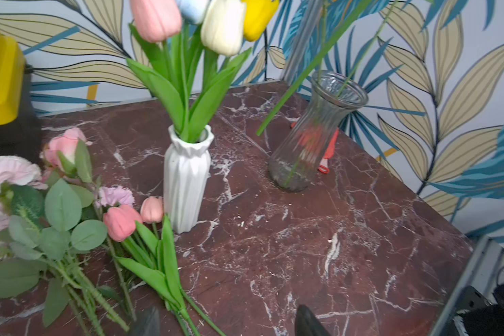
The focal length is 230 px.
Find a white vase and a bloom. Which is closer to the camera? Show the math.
White vase: at (186, 156), depth: about 27.6 cm
Bloom: at (222, 29), depth: about 18.9 cm
Depths: 18.9 < 27.6
Closer: bloom
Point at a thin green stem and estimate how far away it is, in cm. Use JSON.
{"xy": [193, 304], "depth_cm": 32.8}
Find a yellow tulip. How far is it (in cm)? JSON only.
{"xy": [261, 8], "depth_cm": 20.9}
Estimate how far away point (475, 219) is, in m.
0.585
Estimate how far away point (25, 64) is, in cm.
36.4
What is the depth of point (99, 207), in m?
0.331
